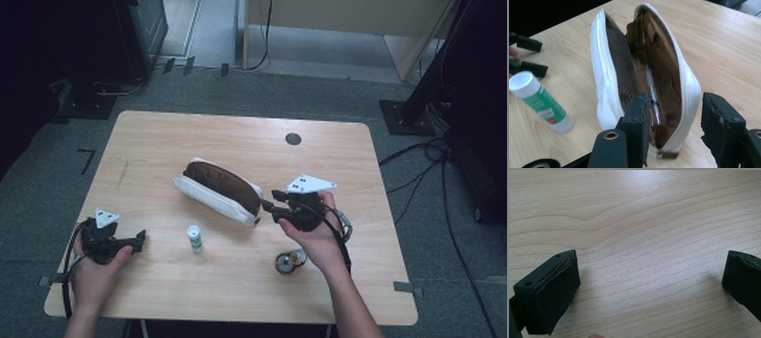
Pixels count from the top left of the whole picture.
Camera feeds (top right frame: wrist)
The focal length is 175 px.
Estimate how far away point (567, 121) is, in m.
0.236
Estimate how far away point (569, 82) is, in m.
0.310
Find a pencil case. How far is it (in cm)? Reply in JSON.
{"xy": [612, 80], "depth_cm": 16.0}
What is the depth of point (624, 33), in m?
0.395
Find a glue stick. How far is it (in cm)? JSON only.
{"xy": [540, 102], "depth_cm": 19.4}
